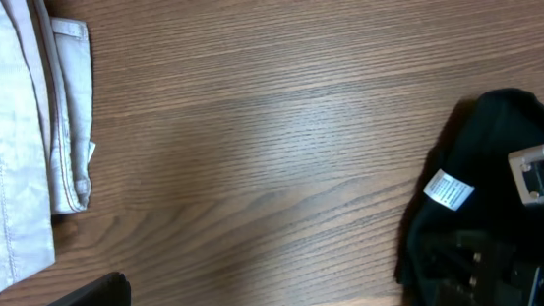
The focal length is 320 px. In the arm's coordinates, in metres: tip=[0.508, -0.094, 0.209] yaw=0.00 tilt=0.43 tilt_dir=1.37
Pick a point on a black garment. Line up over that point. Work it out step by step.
Black garment: at (511, 124)
Spot straight below the gripper: (262, 204)
Offset right in the picture ~ 0.239 m
Offset up in the picture ~ 0.078 m
Picture right, in the arm's axes = (cos(yaw), sin(yaw)) = (cos(0.00), sin(0.00)) = (1.000, 0.000)
Picture up, in the arm's axes = (-sin(yaw), cos(yaw)) = (0.000, 1.000)
Move = offset right * picture right + offset up * picture up = 0.239 * (1.000, 0.000) + 0.078 * (0.000, 1.000) = (0.239, 0.078) m
Target = tip + move = (0.508, -0.094) + (0.239, 0.078) = (0.747, -0.016) m
Length of the move = sqrt(0.239**2 + 0.078**2) = 0.251 m
Lined up before the move (within 0.02 m)? 0.251 >= 0.02, so no
